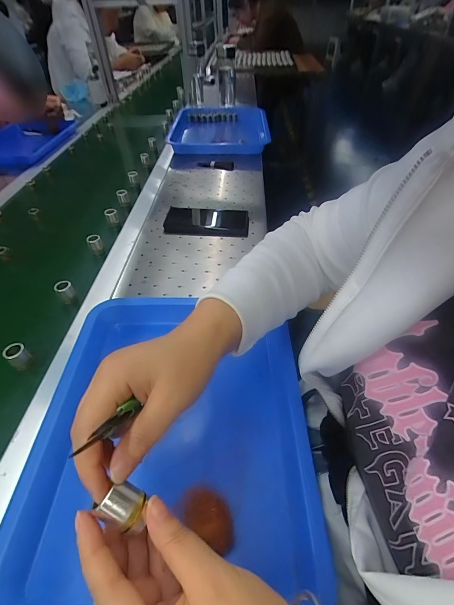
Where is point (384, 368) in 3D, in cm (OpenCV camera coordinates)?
(11.8, 4.9, 23.5)

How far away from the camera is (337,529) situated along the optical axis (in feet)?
1.051

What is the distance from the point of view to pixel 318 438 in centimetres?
37.5

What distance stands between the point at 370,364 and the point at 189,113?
3.756 ft

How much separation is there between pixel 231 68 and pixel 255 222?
87.6cm

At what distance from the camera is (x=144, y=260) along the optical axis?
531mm

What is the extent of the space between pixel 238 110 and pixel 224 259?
0.830 meters

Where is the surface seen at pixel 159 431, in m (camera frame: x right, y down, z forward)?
(-0.042, 0.081, 0.196)

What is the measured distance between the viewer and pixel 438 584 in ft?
0.521

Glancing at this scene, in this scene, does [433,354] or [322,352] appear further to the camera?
[322,352]

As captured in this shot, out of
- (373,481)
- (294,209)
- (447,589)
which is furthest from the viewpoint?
(294,209)

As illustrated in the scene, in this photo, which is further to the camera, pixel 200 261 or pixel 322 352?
pixel 200 261

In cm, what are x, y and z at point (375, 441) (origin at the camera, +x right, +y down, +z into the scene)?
(11.2, 10.5, 23.6)

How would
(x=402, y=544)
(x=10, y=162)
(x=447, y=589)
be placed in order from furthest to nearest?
(x=10, y=162) → (x=402, y=544) → (x=447, y=589)

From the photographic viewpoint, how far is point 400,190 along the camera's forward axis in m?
0.207

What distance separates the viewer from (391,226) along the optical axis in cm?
21.2

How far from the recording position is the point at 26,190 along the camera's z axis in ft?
2.397

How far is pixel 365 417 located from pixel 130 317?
1.010 ft

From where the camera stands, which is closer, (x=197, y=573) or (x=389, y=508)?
(x=197, y=573)

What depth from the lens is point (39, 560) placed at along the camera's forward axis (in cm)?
24.6

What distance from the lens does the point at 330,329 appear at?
25.5 centimetres

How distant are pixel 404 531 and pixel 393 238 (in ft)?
0.618

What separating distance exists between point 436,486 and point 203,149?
88.0cm
